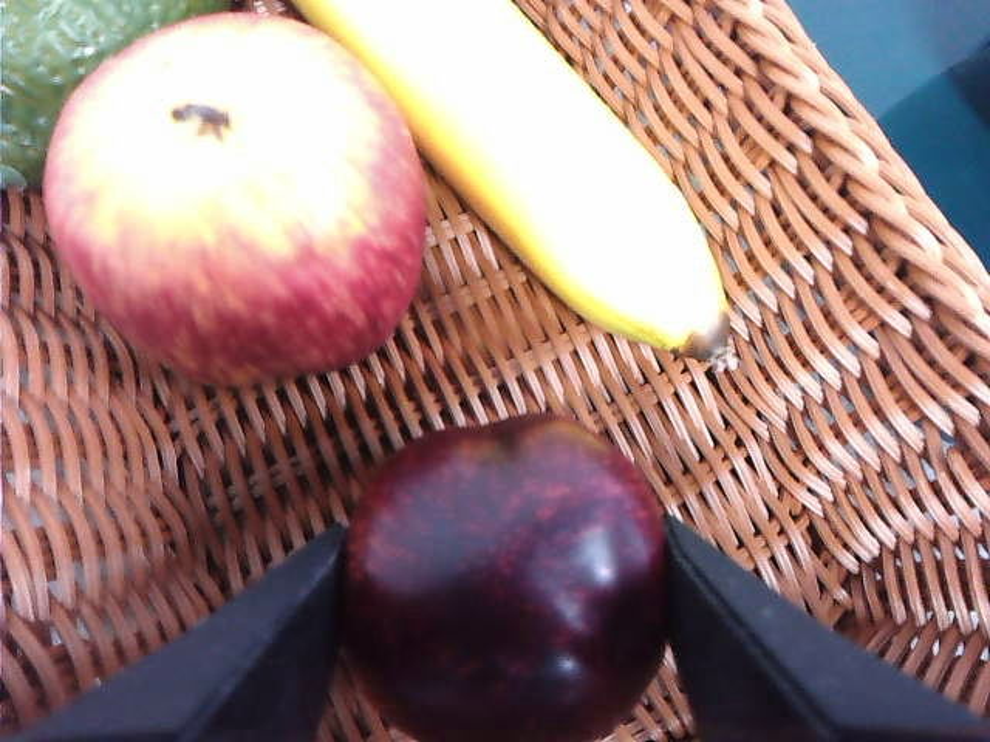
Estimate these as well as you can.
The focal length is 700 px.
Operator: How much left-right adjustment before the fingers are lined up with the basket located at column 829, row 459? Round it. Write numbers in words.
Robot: Right seven centimetres
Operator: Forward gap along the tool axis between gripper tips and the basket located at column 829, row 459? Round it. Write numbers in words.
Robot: Four centimetres
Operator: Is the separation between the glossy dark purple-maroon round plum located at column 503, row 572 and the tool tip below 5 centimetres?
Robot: Yep
